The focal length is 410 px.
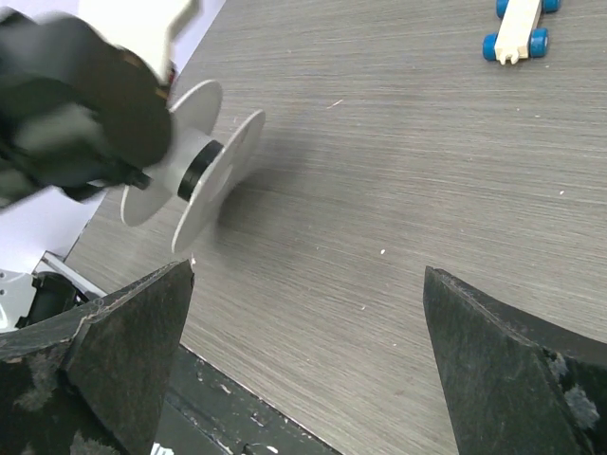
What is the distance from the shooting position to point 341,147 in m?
0.521

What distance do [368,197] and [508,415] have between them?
1.281 feet

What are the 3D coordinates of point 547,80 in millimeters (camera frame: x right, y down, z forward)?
(252, -152, 414)

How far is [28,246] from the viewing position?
2.559ft

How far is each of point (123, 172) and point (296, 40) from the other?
570 mm

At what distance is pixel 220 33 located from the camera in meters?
0.826

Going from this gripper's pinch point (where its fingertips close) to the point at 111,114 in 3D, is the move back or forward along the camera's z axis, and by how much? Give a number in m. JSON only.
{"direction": "forward", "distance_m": 0.022}

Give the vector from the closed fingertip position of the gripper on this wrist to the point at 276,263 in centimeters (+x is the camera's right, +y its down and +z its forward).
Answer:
(-3.3, 2.7, 34.5)

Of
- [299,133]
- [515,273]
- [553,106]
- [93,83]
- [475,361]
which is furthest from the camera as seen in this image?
[299,133]

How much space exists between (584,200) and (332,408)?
0.962 ft

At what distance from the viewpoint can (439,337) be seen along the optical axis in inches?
5.15

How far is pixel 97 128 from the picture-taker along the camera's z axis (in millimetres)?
167

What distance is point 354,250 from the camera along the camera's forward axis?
0.447m

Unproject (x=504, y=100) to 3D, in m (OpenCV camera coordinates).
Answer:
(0.214, -0.135, 0.430)

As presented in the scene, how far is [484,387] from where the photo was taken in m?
0.096

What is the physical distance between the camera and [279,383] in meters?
0.424

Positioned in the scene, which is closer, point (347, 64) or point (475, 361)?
point (475, 361)

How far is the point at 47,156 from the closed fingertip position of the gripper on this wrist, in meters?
0.126

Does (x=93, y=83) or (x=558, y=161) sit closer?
(x=93, y=83)

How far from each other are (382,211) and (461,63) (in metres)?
0.207

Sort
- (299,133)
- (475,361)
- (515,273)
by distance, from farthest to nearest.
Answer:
(299,133)
(515,273)
(475,361)

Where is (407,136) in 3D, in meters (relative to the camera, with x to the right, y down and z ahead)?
(0.121, -0.106, 0.475)

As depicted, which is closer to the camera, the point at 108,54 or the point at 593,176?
the point at 108,54

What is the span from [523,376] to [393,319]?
32.0 centimetres

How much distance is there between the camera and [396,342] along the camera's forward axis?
37.9 centimetres

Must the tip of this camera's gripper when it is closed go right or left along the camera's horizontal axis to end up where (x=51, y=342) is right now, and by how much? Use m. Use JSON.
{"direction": "left", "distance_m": 0.047}

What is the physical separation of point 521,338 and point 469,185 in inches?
14.06
